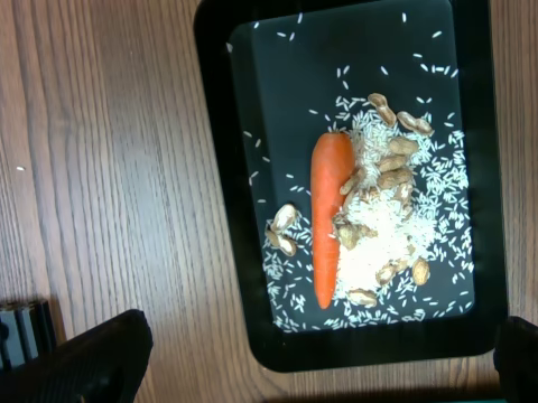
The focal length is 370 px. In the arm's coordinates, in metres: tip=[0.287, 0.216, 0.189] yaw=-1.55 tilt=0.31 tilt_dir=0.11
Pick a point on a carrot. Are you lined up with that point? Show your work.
Carrot: pixel (330, 213)
Where the gripper would land: (329, 216)
Error right in the picture ~ 0.000 m
Error up in the picture ~ 0.002 m
Picture right, in the arm's axes = (cos(yaw), sin(yaw)) = (cos(-1.55), sin(-1.55)) = (0.021, -1.000)
Picture up, in the arm's axes = (-sin(yaw), cos(yaw)) = (1.000, 0.021)
Move = error right * picture right + error up * picture up = 0.000 * (0.021, -1.000) + 0.002 * (1.000, 0.021) = (0.002, 0.000) m
Goal = tip + move = (0.287, 0.216) + (0.002, 0.000) = (0.289, 0.216) m
Length of the move = sqrt(0.002**2 + 0.000**2) = 0.002 m
Lined up (within 0.02 m)? 0.002 < 0.02, so yes
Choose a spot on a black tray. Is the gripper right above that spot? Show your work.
Black tray: pixel (225, 134)
Where the gripper would land: (329, 216)
Error right in the picture ~ -0.080 m
Error up in the picture ~ 0.057 m
Picture right, in the arm's axes = (cos(yaw), sin(yaw)) = (cos(-1.55), sin(-1.55)) = (0.021, -1.000)
Picture up, in the arm's axes = (-sin(yaw), cos(yaw)) = (1.000, 0.021)
Move = error right * picture right + error up * picture up = -0.080 * (0.021, -1.000) + 0.057 * (1.000, 0.021) = (0.055, 0.081) m
Goal = tip + move = (0.287, 0.216) + (0.055, 0.081) = (0.342, 0.297) m
Length of the move = sqrt(0.055**2 + 0.081**2) = 0.098 m
Lined up (within 0.02 m)? 0.098 >= 0.02, so no
